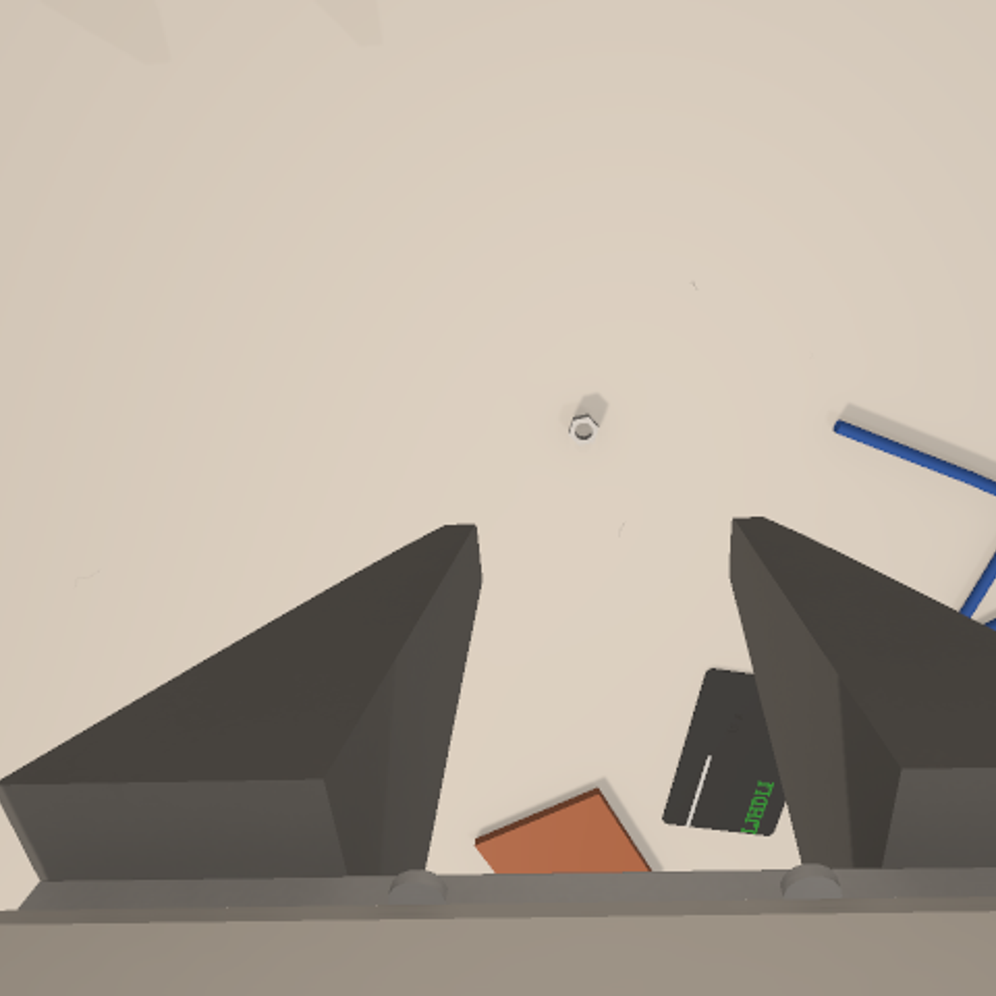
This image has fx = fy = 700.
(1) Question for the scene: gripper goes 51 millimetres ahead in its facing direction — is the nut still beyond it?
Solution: yes
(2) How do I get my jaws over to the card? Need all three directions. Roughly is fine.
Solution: 57 millimetres right, 167 millimetres down, 110 millimetres forward
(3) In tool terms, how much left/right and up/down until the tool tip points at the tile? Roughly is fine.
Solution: 16 millimetres left, 207 millimetres down
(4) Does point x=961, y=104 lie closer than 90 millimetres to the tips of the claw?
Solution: no
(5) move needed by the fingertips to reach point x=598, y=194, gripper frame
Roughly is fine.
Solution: 1 millimetre left, 65 millimetres up, 120 millimetres forward
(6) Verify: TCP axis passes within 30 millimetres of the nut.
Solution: yes
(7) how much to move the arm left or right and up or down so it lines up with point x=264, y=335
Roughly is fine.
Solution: 115 millimetres left, 21 millimetres up
